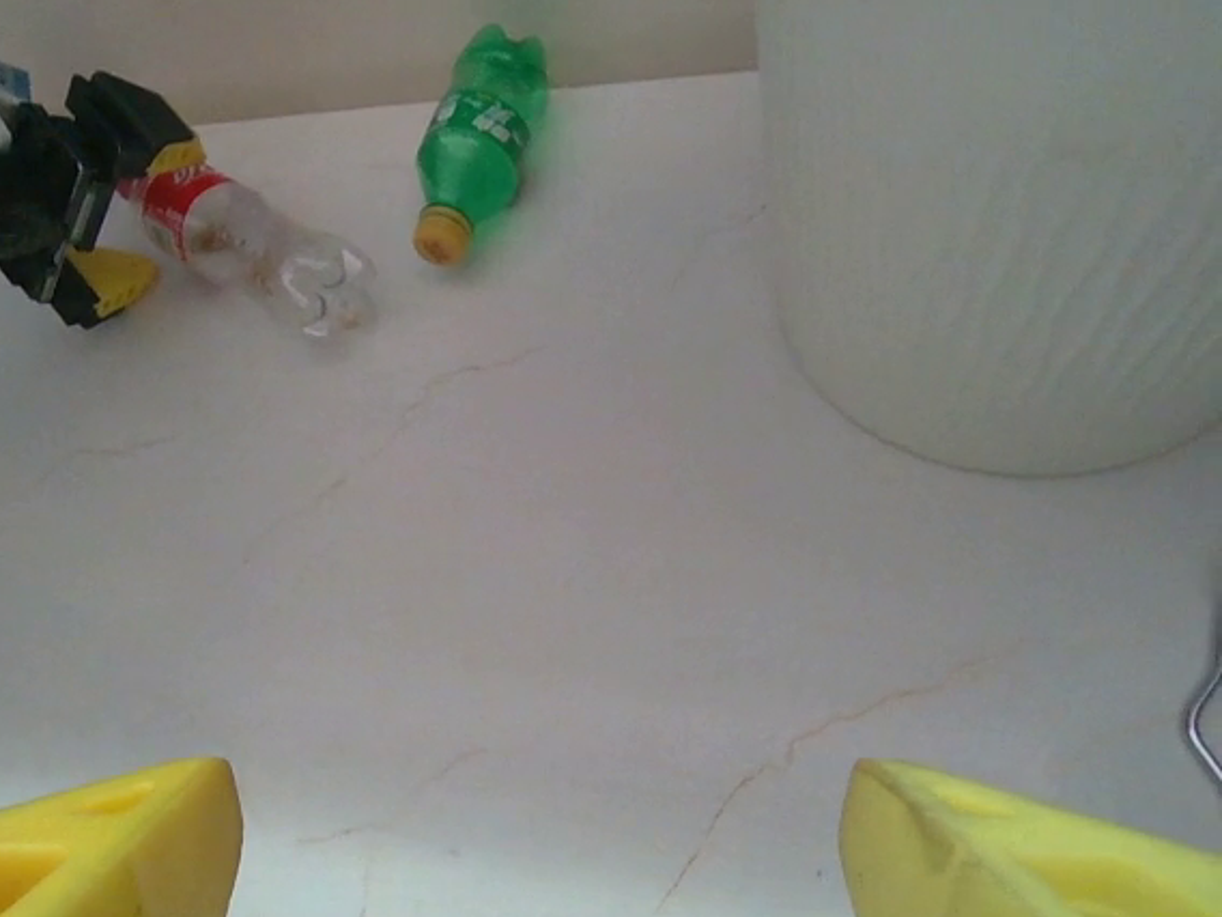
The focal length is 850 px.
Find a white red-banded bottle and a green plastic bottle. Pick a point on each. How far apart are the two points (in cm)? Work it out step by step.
White red-banded bottle: pixel (201, 218), depth ≈ 50.2 cm
Green plastic bottle: pixel (493, 106), depth ≈ 48.6 cm
Offset across the image ≈ 18.5 cm
Depth offset = 50.2 - 48.6 = 1.6 cm
Total distance = sqrt(offset across the image^2 + depth offset^2) = sqrt(18.5^2 + 1.6^2) = 18.6 cm
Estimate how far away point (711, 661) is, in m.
0.37
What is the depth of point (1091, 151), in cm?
21.6
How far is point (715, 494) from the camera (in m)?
0.40
